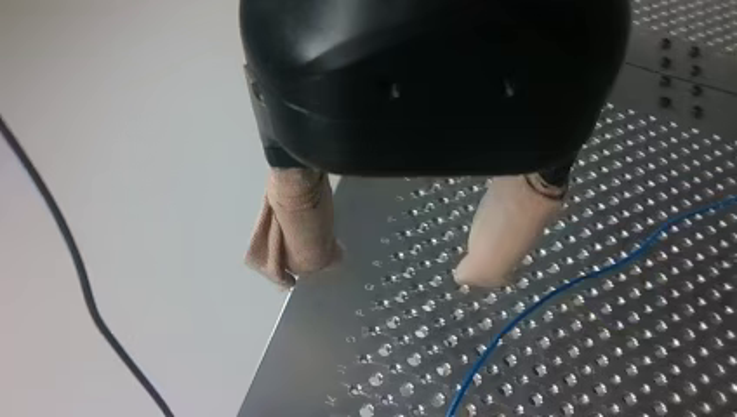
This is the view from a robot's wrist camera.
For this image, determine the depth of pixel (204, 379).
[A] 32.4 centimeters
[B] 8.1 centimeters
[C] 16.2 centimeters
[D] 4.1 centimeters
A
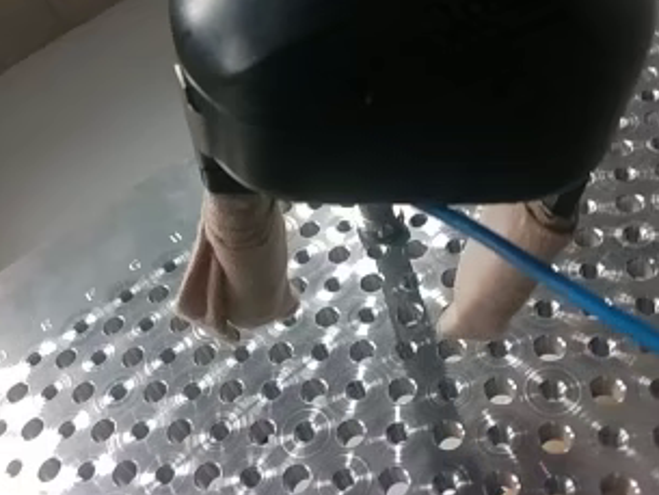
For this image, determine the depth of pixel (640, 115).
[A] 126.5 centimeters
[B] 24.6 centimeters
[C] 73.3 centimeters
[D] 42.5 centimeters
B
